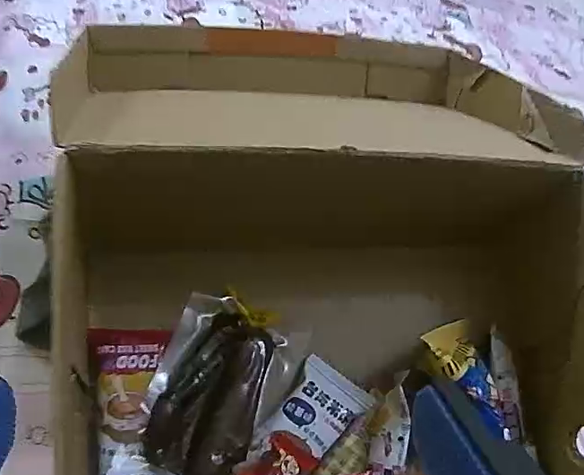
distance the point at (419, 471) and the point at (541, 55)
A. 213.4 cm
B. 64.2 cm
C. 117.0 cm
B

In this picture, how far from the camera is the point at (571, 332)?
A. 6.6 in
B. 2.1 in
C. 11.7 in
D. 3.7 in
C

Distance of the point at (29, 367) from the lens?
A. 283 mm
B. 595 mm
A

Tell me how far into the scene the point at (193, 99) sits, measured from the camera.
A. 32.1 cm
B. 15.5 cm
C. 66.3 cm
A

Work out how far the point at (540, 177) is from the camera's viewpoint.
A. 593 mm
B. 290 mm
B

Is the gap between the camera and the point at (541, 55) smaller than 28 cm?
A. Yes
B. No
B

